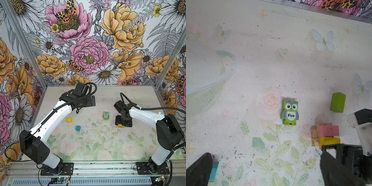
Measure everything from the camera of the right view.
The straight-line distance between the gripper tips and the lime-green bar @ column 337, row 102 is 15 inches.
